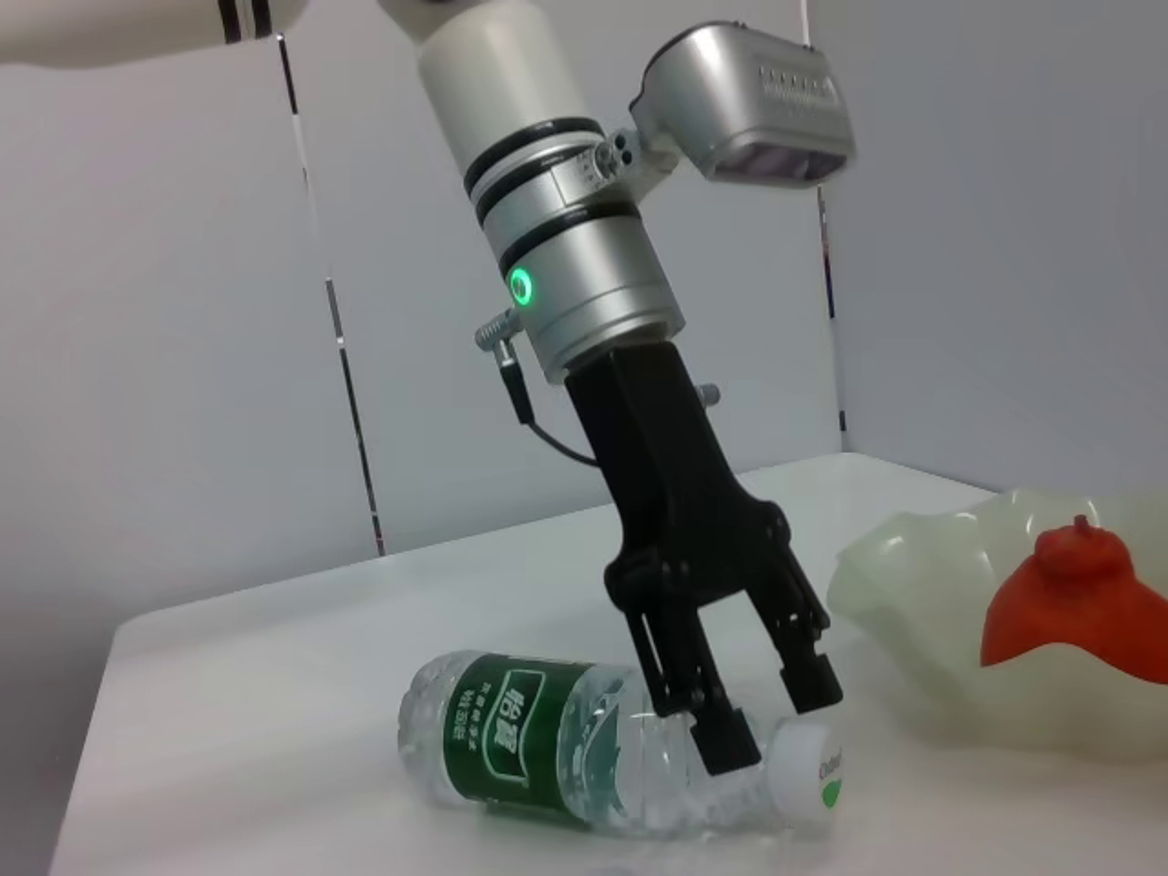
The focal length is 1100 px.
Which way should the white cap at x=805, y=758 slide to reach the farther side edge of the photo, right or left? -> Left
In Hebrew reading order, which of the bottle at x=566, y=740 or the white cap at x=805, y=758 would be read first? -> The white cap
